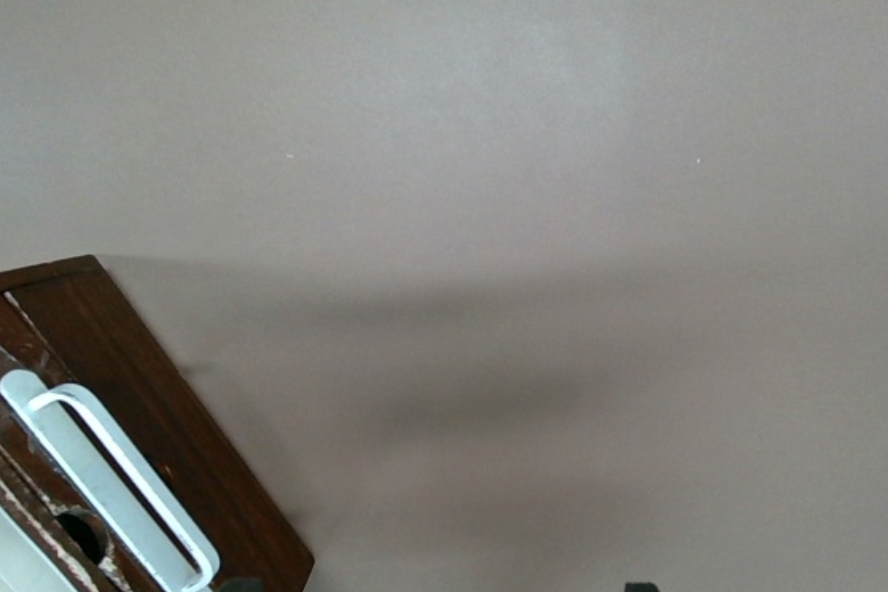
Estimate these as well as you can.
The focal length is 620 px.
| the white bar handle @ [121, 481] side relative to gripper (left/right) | Left |
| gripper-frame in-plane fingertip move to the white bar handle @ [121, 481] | 9.3in to the left and 2.8in down |
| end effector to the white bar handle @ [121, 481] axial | 9.9in |
